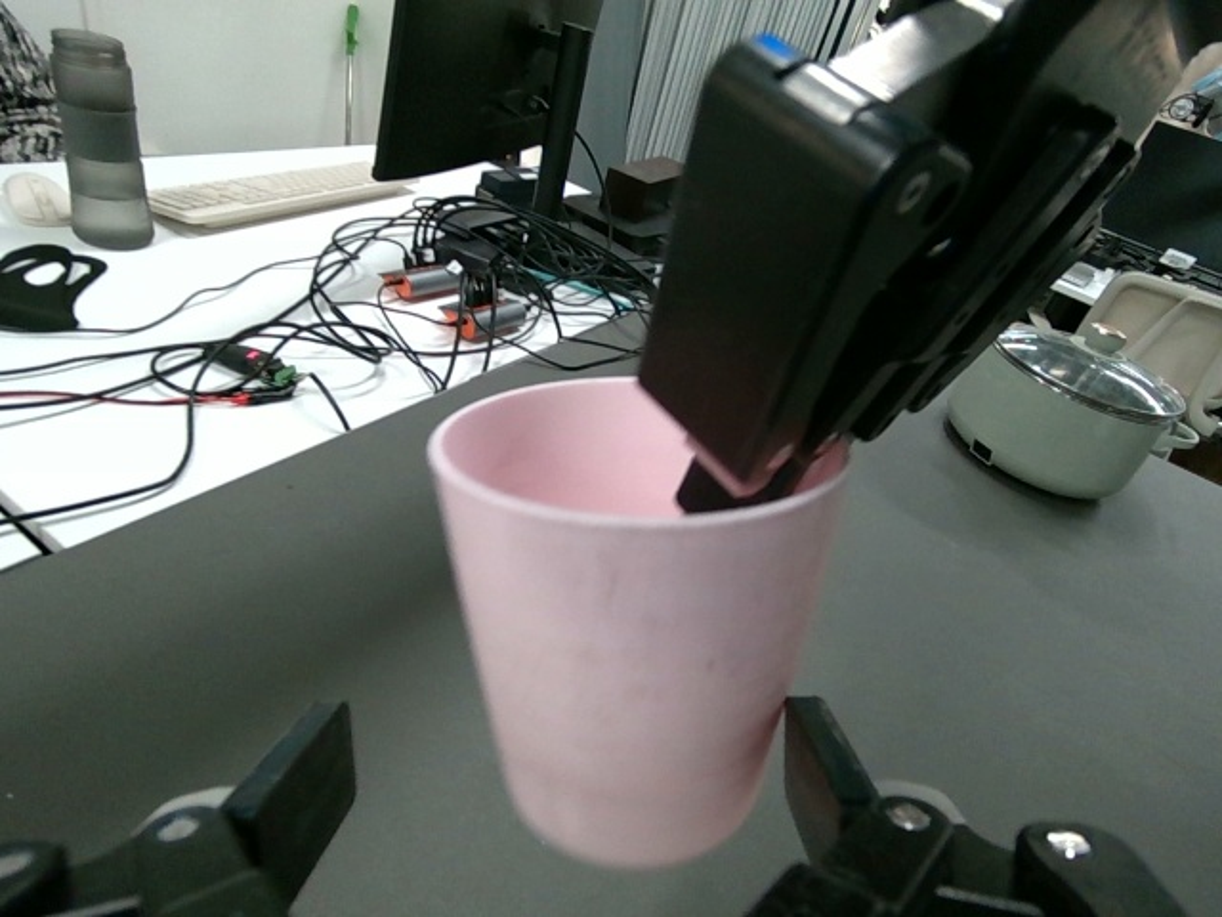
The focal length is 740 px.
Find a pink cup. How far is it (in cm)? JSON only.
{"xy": [634, 625], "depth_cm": 13.5}
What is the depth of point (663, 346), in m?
0.14
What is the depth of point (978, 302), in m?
0.15
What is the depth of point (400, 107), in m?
0.79
